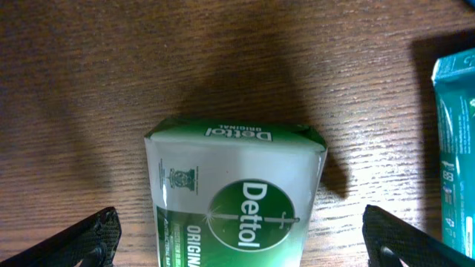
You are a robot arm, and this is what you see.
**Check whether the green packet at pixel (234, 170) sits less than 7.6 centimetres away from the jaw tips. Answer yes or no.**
yes

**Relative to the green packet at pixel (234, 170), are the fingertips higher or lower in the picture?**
lower

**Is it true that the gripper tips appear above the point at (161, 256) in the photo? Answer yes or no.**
yes

